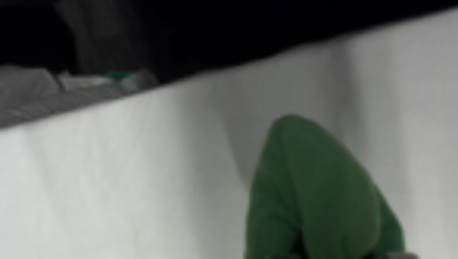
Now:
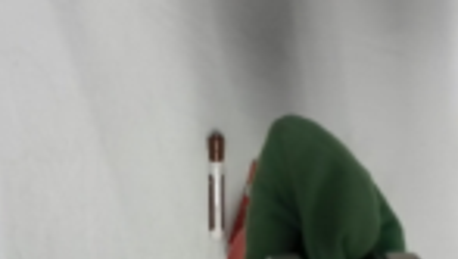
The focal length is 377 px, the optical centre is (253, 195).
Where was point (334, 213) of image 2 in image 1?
moved
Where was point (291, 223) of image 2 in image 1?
moved
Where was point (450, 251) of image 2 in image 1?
out of view
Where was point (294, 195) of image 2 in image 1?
moved
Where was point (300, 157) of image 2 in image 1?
moved
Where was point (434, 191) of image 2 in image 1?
out of view
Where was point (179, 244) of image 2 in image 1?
out of view
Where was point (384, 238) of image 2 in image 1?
on the gripper
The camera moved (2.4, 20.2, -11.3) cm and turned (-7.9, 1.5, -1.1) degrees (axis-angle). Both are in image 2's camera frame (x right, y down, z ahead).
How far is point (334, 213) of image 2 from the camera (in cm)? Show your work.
In image 1: it moved, so can't triangulate
Depth ≈ 12.6 cm
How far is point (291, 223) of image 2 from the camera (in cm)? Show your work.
In image 1: it moved, so can't triangulate
Depth ≈ 13.2 cm
